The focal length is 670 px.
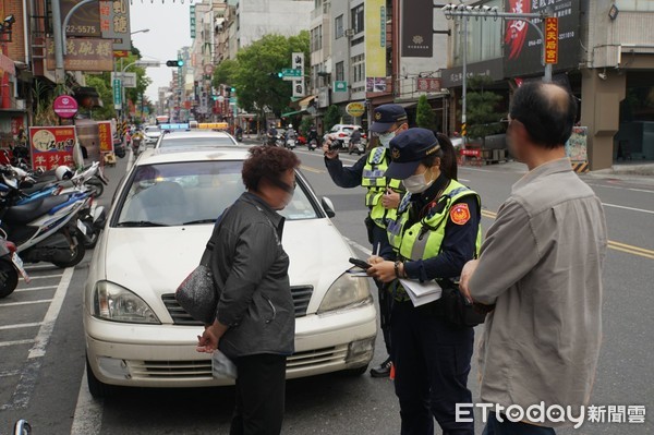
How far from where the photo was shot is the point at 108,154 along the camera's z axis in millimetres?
30000

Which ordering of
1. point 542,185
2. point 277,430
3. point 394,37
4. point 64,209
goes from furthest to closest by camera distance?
point 394,37 → point 64,209 → point 277,430 → point 542,185

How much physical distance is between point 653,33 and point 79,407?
2678 centimetres

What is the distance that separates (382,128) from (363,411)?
1.98 meters

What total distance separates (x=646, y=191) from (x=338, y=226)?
10370 millimetres

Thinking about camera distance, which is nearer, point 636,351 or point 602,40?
point 636,351

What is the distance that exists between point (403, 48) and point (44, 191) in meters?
30.1

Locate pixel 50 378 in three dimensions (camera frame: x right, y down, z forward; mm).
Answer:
(-2071, 1209, 5000)

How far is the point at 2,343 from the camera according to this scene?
594cm

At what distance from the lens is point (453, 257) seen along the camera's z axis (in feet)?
9.95

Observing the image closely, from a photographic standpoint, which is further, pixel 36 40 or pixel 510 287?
pixel 36 40

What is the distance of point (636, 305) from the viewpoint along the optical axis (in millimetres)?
6527

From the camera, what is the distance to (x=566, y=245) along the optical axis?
212 centimetres

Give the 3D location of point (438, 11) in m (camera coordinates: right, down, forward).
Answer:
(7.62, -14.04, 45.47)

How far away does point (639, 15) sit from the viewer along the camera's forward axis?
25.4 m

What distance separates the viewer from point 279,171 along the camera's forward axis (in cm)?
292

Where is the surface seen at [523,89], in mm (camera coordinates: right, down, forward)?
(650, -422, 2205)

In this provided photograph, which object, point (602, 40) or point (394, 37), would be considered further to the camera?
point (394, 37)

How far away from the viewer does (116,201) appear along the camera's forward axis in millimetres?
5527

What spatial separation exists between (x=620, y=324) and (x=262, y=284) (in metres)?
4.30

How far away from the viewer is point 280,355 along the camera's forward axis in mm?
2902

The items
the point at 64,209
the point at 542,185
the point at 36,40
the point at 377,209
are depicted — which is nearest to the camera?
the point at 542,185

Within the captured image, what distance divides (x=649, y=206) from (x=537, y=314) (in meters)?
13.6
